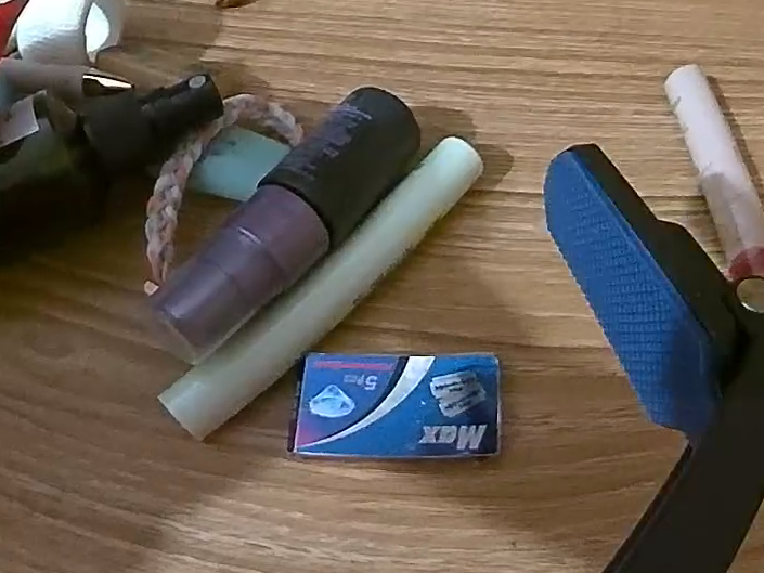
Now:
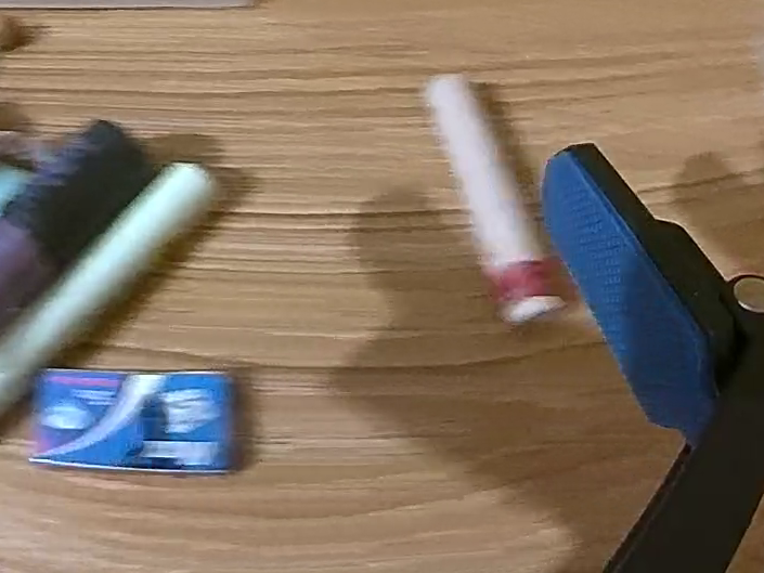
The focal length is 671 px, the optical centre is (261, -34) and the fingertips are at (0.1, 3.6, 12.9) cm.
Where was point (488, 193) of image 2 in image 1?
[727, 183]
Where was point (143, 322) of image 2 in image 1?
[405, 302]
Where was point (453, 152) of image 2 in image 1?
[692, 141]
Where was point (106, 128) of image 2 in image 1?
[379, 96]
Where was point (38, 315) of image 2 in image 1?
[301, 295]
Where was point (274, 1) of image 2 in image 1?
out of view
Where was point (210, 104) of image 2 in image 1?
[455, 78]
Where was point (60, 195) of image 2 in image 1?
[332, 167]
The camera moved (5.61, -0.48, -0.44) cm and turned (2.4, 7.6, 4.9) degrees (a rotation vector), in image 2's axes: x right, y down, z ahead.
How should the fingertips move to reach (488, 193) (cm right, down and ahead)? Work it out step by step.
Same point in image 1: (727, 183)
Lens distortion: too large to triangulate
Depth ≈ 17.3 cm
Right of the camera ≈ 6.4 cm
Down from the camera ≈ 6.4 cm
From the fingertips = (right, down, depth) − fingertips = (6.4, 6.4, 17.3) − (0.1, 3.6, 12.9) = (6.3, 2.8, 4.4) cm
Between the fingers? no
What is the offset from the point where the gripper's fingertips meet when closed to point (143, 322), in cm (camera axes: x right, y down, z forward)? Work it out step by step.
Same point in image 1: (405, 302)
Lens distortion: too large to triangulate
Depth ≈ 16.3 cm
Right of the camera ≈ -3.2 cm
Down from the camera ≈ 9.7 cm
From the fingertips = (right, down, depth) − fingertips = (-3.2, 9.7, 16.3) − (0.1, 3.6, 12.9) = (-3.3, 6.1, 3.4) cm
Between the fingers? no
